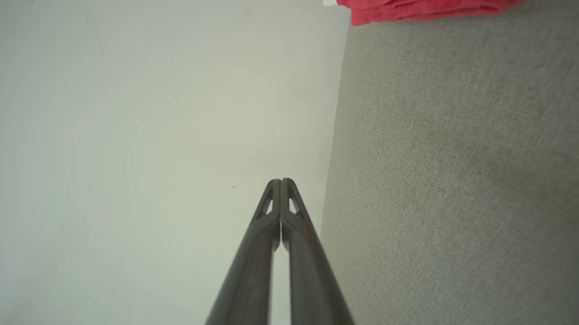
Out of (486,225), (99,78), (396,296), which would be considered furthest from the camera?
(99,78)

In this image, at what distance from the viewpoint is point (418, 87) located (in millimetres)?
187

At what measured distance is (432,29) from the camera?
0.556 ft

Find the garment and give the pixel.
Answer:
(420,9)

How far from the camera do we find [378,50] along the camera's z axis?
10.07 inches

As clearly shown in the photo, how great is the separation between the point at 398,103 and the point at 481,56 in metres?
0.086

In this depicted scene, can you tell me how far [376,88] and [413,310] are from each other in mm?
238

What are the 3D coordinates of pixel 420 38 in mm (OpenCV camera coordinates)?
(111, -121, 183)

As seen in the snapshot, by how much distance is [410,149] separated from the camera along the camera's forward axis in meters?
0.198

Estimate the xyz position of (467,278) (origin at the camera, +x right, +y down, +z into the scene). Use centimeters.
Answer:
(12.2, 6.8, 14.6)

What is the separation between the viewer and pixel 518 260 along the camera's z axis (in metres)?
0.116

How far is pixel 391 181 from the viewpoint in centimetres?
22.9

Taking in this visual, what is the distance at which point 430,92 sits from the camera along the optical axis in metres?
0.174

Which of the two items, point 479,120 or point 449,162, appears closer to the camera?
point 479,120

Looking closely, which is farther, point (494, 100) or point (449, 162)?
point (449, 162)

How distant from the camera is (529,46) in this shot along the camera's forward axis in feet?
0.345

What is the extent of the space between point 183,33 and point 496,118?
1.637 feet

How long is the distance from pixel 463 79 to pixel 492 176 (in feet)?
0.223
